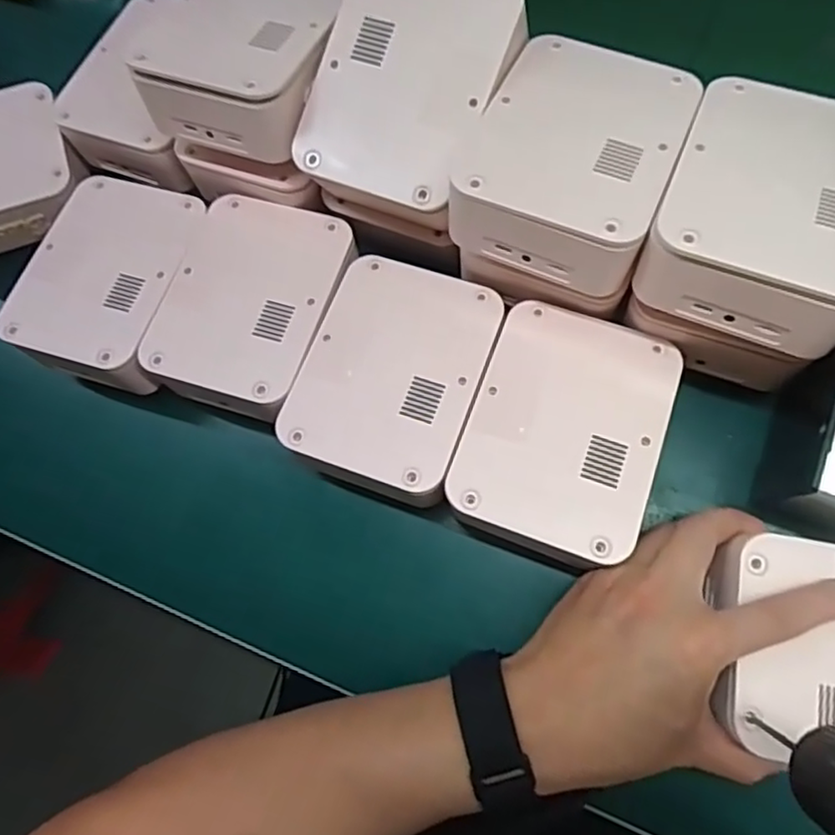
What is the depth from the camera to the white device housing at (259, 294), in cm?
40.3
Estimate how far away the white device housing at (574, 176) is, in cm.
33.4
